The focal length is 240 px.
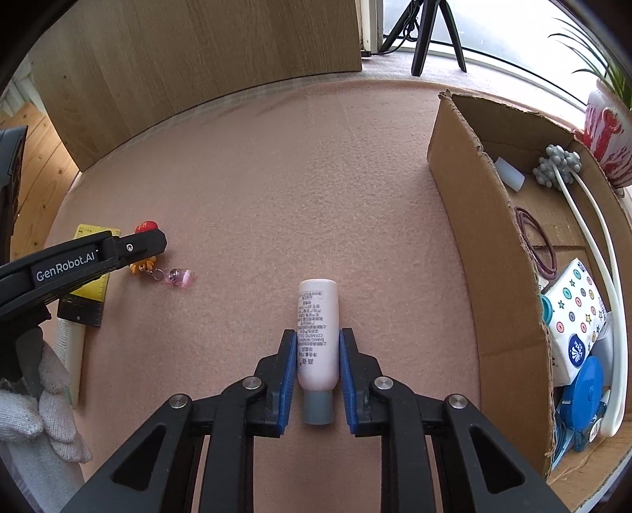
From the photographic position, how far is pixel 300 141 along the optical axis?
0.187m

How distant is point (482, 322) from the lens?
4.16 inches

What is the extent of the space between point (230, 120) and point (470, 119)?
236 mm

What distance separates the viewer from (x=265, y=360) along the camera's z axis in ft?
0.312

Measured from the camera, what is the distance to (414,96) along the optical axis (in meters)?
0.206

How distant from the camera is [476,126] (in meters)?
0.123

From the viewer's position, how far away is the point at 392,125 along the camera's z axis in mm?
186

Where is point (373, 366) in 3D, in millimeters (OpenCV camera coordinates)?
(22, 36, 89)

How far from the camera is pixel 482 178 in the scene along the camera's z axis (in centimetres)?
8.9

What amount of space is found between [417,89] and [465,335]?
0.277 m

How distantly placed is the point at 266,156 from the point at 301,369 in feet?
0.547

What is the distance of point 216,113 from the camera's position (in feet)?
0.774

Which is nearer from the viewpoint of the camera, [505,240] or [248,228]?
[505,240]

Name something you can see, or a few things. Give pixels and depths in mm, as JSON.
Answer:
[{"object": "pale pink bottle", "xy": [318, 327], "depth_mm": 109}, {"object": "open cardboard box", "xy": [486, 245], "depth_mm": 97}]

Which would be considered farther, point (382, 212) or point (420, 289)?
point (382, 212)

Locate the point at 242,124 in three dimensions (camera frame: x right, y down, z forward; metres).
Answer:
(-0.078, -0.156, 0.213)

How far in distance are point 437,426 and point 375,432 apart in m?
0.021

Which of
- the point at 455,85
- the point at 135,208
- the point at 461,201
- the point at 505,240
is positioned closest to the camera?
the point at 505,240
